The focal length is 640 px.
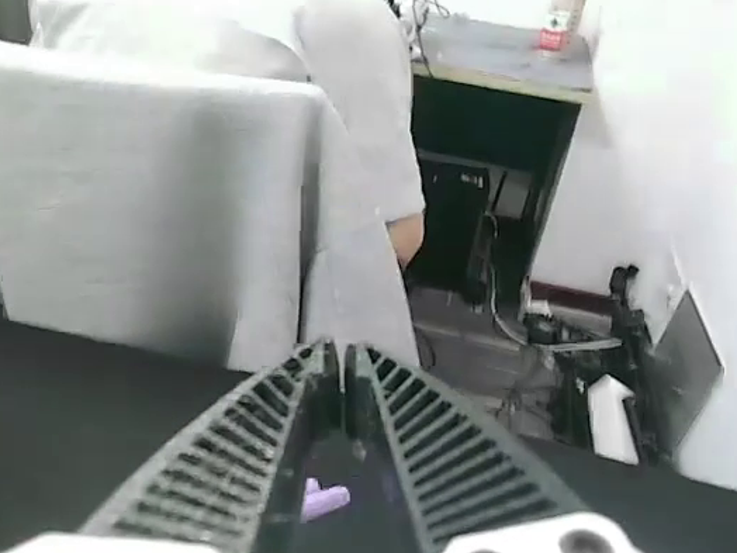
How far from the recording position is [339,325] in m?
0.61

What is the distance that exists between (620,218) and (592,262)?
0.15 metres

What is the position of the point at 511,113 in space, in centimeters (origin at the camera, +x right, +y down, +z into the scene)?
(36.4, -41.6, 159.6)

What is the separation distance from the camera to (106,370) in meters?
0.53

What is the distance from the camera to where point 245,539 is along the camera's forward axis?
0.08 metres

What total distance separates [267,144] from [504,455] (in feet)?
1.55

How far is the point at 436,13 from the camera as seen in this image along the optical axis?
5.404 ft

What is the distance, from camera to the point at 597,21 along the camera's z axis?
151.3 centimetres

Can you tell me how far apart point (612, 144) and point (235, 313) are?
1.28 metres

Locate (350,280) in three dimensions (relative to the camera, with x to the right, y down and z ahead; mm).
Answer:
(-16, 4, 589)

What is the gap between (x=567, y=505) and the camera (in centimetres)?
8.9

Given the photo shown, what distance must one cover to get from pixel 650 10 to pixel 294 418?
1.60 metres

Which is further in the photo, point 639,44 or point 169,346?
point 639,44

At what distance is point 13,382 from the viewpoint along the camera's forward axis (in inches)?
20.41

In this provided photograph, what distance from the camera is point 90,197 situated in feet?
1.80

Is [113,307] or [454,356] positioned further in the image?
[454,356]

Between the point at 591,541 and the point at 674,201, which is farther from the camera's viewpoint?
the point at 674,201
